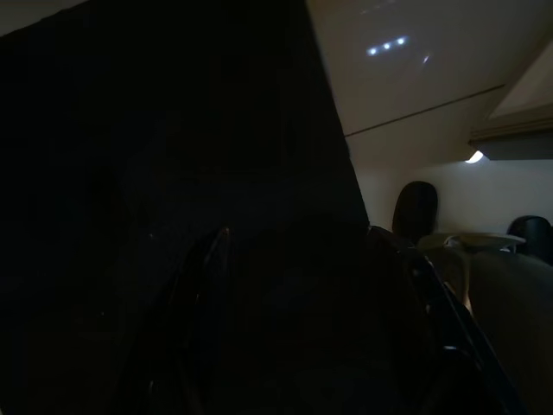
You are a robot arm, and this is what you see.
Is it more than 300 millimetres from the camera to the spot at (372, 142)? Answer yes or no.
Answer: yes
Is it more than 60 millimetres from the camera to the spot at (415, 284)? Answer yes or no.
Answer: yes
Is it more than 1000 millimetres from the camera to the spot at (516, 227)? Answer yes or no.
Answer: no
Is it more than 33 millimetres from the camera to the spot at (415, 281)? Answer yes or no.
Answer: yes
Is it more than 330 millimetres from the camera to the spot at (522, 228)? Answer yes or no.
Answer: yes
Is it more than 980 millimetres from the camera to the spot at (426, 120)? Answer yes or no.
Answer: no
